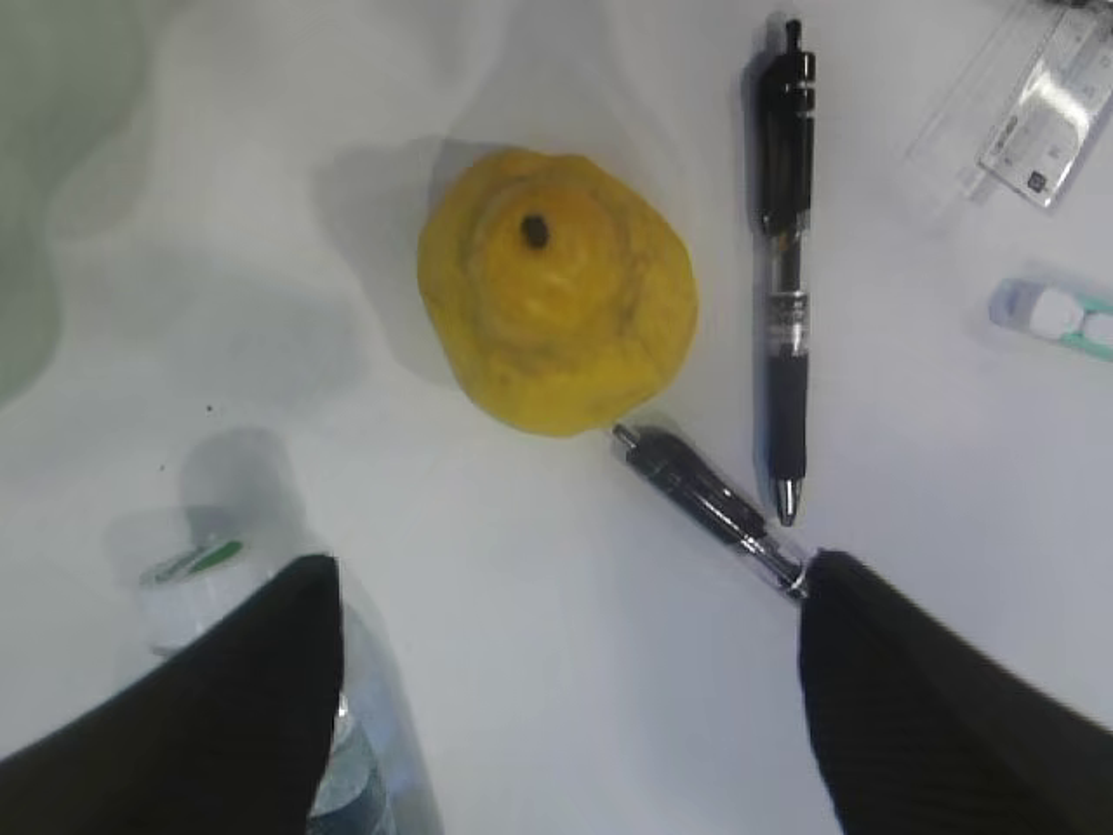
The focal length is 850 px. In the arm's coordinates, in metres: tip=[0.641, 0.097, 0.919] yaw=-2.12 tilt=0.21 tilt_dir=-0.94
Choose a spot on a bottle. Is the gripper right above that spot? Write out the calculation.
Bottle: at (186, 592)
Where the gripper would land: (536, 448)
Offset right in the image ≈ -0.087 m
Offset up in the image ≈ -0.036 m
Image right, in the arm's axes = (cos(yaw), sin(yaw)) = (cos(-2.12), sin(-2.12)) = (-0.522, -0.853)
Image up, in the arm's axes = (-sin(yaw), cos(yaw)) = (0.853, -0.522)
Move = offset right × image right + offset up × image up = -0.087 × (-0.522, -0.853) + (-0.036) × (0.853, -0.522) = (0.015, 0.093) m
Target = tip + move = (0.641, 0.097) + (0.015, 0.093) = (0.656, 0.190) m
Length of the move = √(0.015² + 0.093²) = 0.094 m
Lined up (within 0.02 m)? 0.094 ≥ 0.02, so no
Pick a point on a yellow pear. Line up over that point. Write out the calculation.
Yellow pear: at (559, 286)
Where the gripper would land: (536, 448)
Offset right in the image ≈ 0.003 m
Offset up in the image ≈ 0.043 m
Image right, in the arm's axes = (cos(yaw), sin(yaw)) = (cos(-2.12), sin(-2.12)) = (-0.522, -0.853)
Image up, in the arm's axes = (-sin(yaw), cos(yaw)) = (0.853, -0.522)
Move = offset right × image right + offset up × image up = 0.003 × (-0.522, -0.853) + 0.043 × (0.853, -0.522) = (0.035, -0.025) m
Target = tip + move = (0.641, 0.097) + (0.035, -0.025) = (0.676, 0.072) m
Length of the move = √(0.035² + (-0.025)²) = 0.043 m
Lined up to begin with (within 0.02 m)? 0.043 ≥ 0.02, so no
